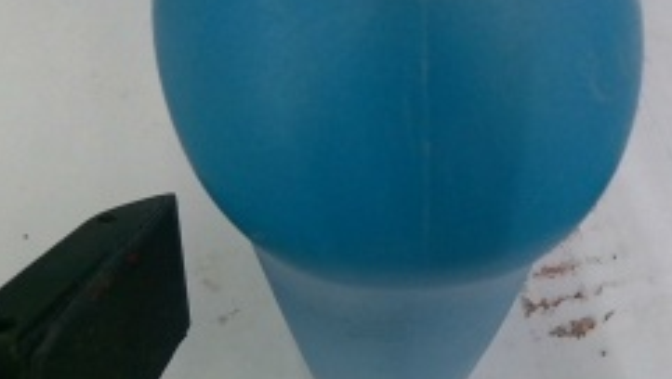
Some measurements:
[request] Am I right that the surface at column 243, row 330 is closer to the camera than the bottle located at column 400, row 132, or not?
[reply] no
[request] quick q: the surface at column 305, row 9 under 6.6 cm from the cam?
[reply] yes
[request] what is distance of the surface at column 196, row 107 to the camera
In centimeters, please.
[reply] Approximately 5.6 cm.
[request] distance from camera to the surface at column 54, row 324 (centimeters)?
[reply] Roughly 6.6 cm from the viewpoint.
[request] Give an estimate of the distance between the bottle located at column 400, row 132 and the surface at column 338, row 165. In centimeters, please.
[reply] Approximately 0.6 cm.
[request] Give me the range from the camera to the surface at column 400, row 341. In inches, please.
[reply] 3.2 in, roughly.
